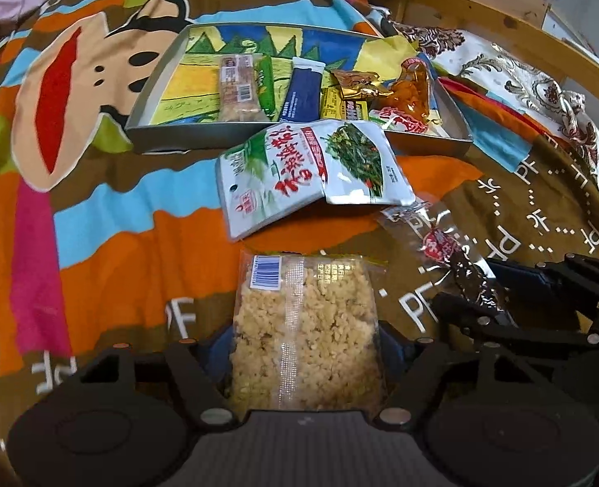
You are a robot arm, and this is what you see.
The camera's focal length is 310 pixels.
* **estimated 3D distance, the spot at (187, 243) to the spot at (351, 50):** 39.2 cm
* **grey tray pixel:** (155, 135)
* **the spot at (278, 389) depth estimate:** 11.5 cm
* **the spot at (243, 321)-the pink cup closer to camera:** not found
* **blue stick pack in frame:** yep
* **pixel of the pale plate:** not in the image
